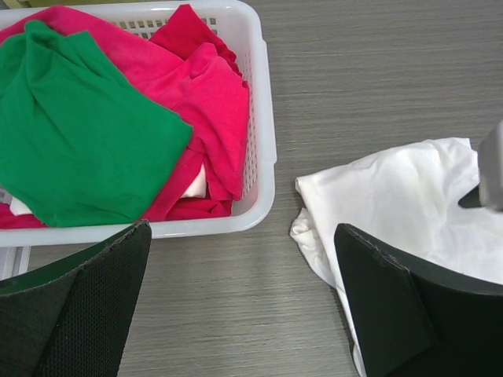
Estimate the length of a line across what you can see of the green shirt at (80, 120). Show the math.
Physical size ~ 17.2 cm
Endpoints: (12, 194), (122, 75)
Size in the image = sqrt((122 - 12)**2 + (194 - 75)**2) = 162 px
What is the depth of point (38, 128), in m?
0.297
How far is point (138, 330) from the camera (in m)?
0.332
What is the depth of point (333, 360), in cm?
32.4
